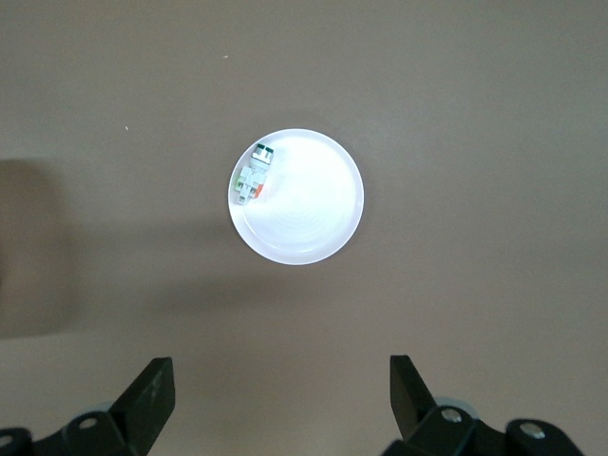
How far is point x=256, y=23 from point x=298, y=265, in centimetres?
roughly 33.2 centimetres
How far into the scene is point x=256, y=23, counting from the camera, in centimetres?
roughly 48.3 centimetres
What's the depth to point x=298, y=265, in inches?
roughly 20.8 inches
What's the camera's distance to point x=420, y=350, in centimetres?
roughly 54.6 centimetres
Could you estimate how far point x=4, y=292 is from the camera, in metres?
roughly 0.534 metres
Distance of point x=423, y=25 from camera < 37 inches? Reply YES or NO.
YES
